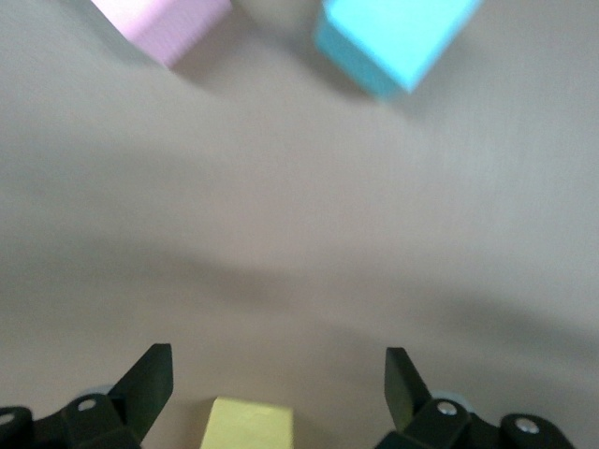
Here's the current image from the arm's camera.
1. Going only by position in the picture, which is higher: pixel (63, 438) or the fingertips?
The fingertips.
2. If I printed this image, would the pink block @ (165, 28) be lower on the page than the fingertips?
No.
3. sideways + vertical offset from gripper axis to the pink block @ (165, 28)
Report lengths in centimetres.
Left by 6.6 centimetres; up by 17.0 centimetres.
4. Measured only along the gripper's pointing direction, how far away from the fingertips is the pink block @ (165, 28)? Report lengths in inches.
2.0 inches.
